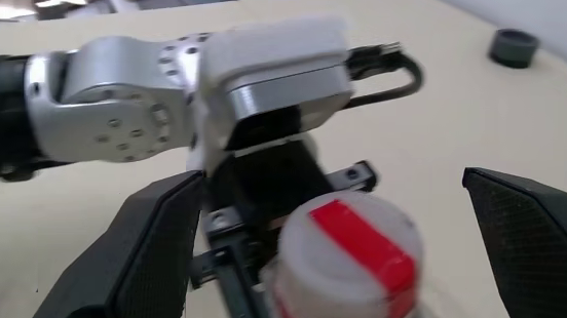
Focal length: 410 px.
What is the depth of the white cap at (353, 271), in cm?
10.8
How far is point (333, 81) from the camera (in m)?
0.131
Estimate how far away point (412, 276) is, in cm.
10.3
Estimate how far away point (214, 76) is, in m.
0.121
